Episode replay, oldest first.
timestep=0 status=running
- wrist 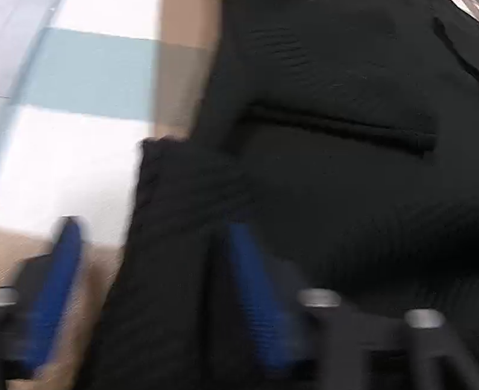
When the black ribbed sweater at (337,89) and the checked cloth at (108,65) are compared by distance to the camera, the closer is the checked cloth.
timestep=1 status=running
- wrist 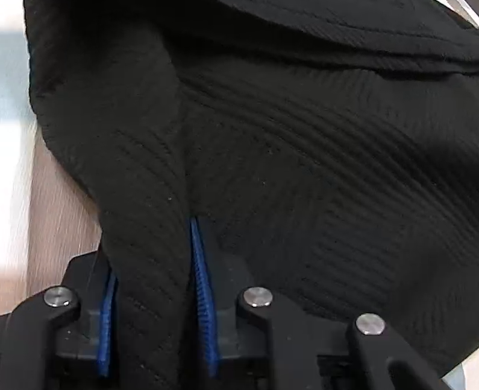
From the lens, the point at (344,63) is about 22.9cm away.
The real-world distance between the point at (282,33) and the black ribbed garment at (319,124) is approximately 6.3cm.
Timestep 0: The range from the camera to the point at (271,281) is 8.8cm.
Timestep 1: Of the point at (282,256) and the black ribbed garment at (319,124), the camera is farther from the black ribbed garment at (319,124).
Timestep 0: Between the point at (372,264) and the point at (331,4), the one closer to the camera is the point at (372,264).
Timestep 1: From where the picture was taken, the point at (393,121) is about 21.0cm away.
